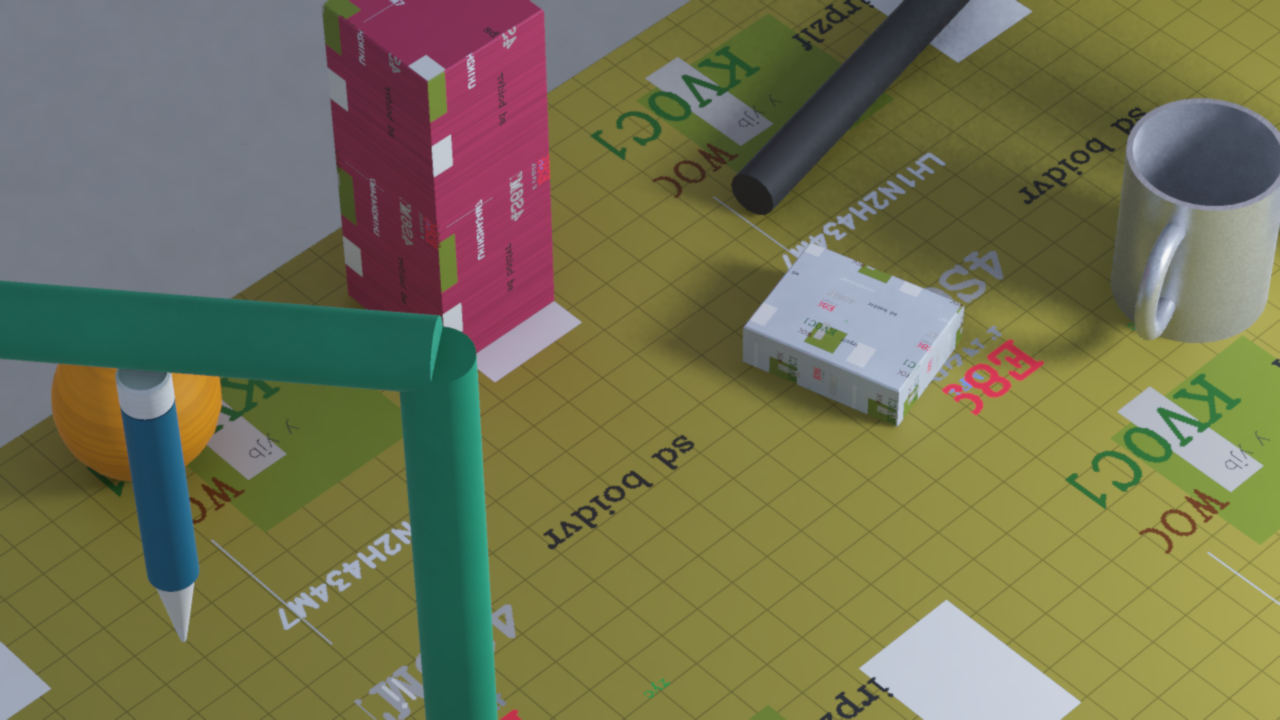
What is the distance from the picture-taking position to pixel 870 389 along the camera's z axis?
1.772m

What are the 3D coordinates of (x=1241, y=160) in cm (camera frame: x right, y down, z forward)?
(28.7, -9.5, 181.7)

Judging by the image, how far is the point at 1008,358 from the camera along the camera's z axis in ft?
5.937

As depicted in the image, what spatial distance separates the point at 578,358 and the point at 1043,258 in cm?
23.5

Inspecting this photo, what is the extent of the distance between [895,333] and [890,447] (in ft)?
0.181

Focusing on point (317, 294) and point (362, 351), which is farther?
point (317, 294)

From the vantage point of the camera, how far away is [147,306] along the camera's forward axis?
118.3cm

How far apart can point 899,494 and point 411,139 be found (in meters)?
0.277

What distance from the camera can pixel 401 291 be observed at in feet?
5.890

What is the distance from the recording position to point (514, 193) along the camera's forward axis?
5.782ft

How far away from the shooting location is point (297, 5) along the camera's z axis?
301.3 cm

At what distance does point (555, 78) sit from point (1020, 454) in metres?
1.237

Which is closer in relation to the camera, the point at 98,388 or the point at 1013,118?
the point at 98,388

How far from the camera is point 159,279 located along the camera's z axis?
2807 millimetres

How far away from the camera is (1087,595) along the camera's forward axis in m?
1.710

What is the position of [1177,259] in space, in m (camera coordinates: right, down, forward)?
(0.251, -0.047, 1.778)

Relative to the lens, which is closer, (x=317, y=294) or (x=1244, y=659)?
(x=1244, y=659)

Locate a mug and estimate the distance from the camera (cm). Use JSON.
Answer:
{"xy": [1189, 246], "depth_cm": 176.9}
